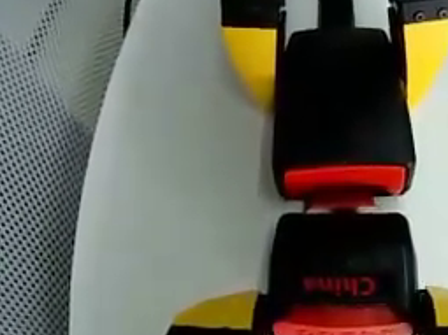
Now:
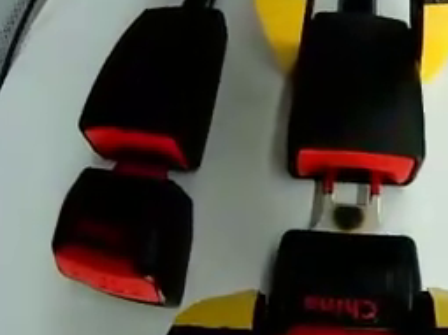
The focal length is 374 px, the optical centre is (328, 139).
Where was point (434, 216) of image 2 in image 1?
out of view
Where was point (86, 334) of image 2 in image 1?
out of view
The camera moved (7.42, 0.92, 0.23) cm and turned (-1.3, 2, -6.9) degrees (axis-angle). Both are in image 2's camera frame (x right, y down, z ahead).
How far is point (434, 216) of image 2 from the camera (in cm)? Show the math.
Same point in image 1: out of view, so can't triangulate
Depth by eye ≈ 14.1 cm
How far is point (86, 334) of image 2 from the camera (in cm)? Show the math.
Same point in image 1: out of view, so can't triangulate
Depth by eye ≈ 11.0 cm
